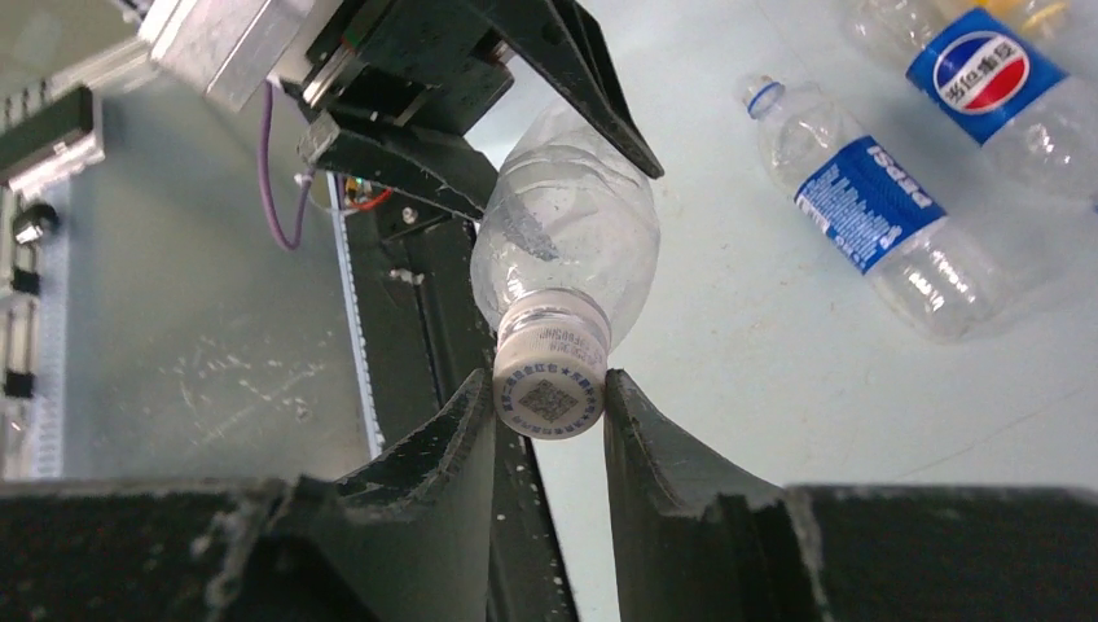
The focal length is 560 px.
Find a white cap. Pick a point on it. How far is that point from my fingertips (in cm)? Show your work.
Where the fingertips would meet: pixel (550, 379), depth: about 14.9 cm
White cap: pixel (550, 357), depth: about 13.2 cm
Ahead = object depth - fingertip depth = 13.2 - 14.9 = -1.7 cm
Right of the fingertips: about 0.0 cm
Down from the fingertips: about -0.7 cm
Distance = sqrt(ahead^2 + right^2 + down^2) = sqrt((-1.7)^2 + 0.0^2 + (-0.7)^2) = 1.8 cm
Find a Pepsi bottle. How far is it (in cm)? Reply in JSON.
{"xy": [1023, 106], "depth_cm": 36.0}
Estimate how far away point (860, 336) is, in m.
0.39
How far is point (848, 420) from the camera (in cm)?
37.8
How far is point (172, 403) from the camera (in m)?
0.53
